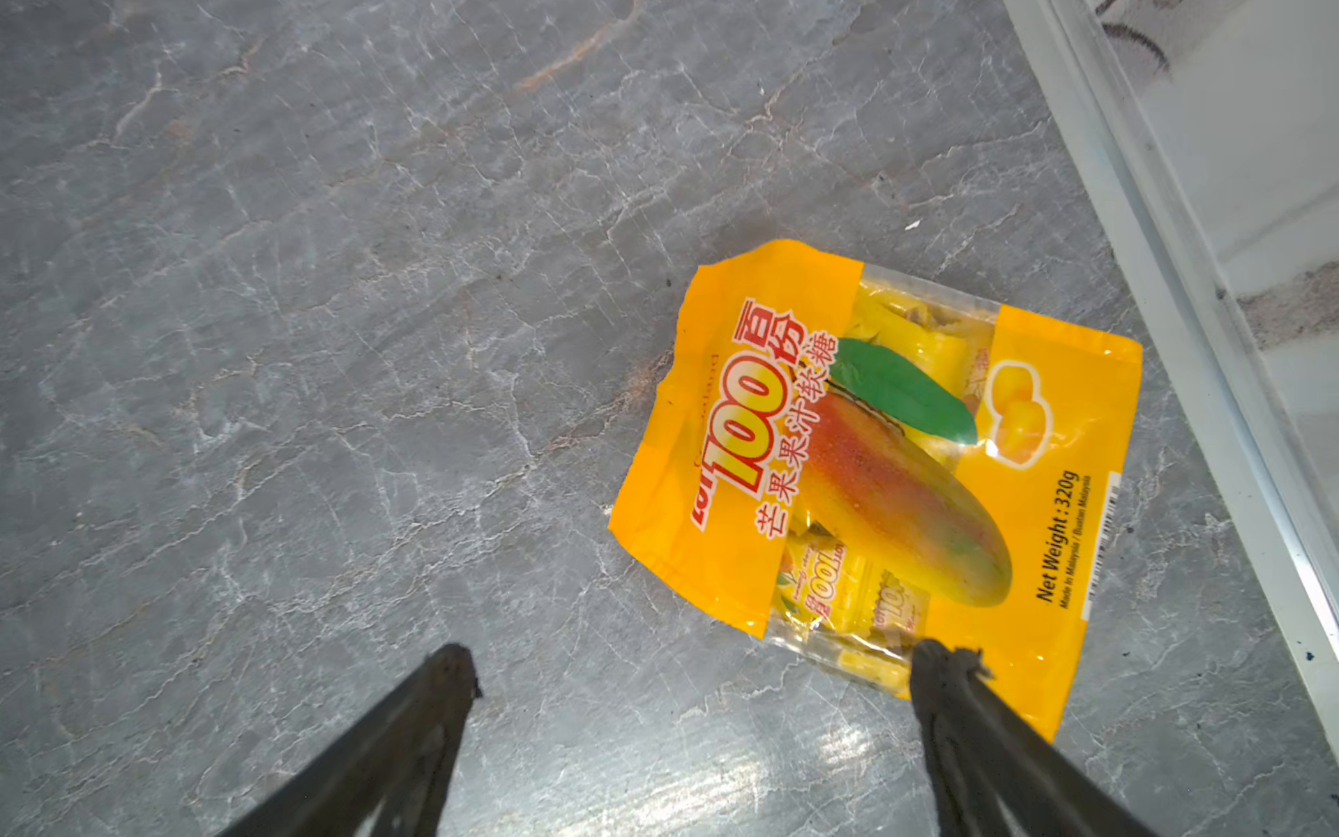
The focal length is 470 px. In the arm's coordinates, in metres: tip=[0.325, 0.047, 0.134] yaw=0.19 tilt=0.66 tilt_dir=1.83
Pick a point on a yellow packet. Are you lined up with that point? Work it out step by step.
Yellow packet: pixel (869, 448)
Where the gripper would land if it went straight down: (693, 596)
Offset right in the image ≈ 0.064 m
Offset up in the image ≈ 0.048 m
Image right, in the arm's axes = (cos(yaw), sin(yaw)) = (cos(0.19), sin(0.19)) = (0.982, 0.189)
Image up, in the arm's axes = (-sin(yaw), cos(yaw)) = (-0.189, 0.982)
Move = offset right · image right + offset up · image up = 0.064 · (0.982, 0.189) + 0.048 · (-0.189, 0.982) = (0.054, 0.059) m
New position = tip + move = (0.325, 0.047) + (0.054, 0.059) = (0.379, 0.106) m
Distance to move = √(0.054² + 0.059²) = 0.080 m
Lined up (within 0.02 m)? 0.080 ≥ 0.02, so no
